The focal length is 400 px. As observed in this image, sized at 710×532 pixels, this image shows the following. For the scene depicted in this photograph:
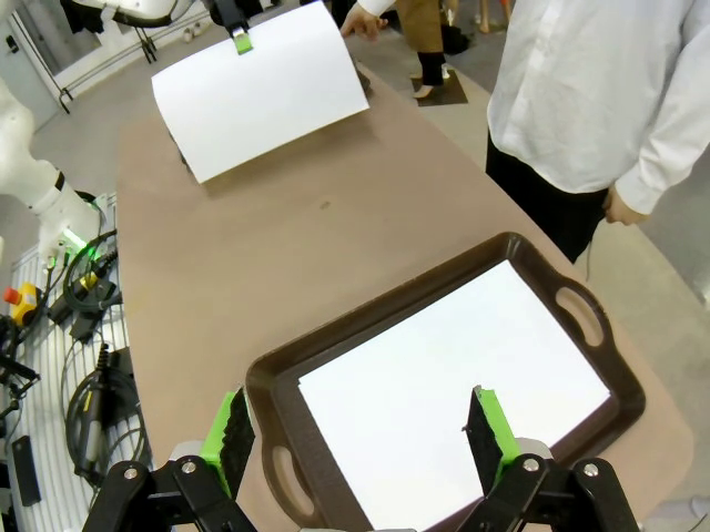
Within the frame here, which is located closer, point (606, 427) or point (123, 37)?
point (606, 427)

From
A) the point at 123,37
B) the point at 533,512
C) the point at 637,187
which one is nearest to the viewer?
the point at 533,512

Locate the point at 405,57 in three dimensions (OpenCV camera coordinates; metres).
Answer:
(0.329, -1.472, 2.381)

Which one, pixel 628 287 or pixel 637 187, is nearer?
pixel 637 187

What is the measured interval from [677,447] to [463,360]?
299 mm

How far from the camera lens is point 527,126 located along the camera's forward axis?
0.639 m

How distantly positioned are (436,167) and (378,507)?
48.5cm

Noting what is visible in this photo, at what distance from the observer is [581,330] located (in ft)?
1.390

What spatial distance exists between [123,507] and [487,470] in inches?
3.96

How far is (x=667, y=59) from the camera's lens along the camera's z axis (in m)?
0.372

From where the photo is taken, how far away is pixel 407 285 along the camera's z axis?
0.475 m

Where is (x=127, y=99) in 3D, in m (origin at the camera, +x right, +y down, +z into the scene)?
(-2.006, -1.564, 2.862)

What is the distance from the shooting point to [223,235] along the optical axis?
0.603m

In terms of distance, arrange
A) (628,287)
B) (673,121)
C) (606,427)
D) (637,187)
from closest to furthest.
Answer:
1. (606,427)
2. (673,121)
3. (637,187)
4. (628,287)

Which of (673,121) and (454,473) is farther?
(673,121)

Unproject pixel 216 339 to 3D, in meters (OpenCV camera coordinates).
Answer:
(-0.186, 0.083, 0.509)

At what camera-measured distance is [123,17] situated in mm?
534

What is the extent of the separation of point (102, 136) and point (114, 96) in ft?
2.297

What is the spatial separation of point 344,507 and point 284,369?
174mm

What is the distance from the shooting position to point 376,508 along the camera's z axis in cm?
36.6

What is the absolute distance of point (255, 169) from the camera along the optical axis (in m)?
0.672

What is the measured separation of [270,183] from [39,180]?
555 millimetres

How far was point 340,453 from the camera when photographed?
0.403 meters
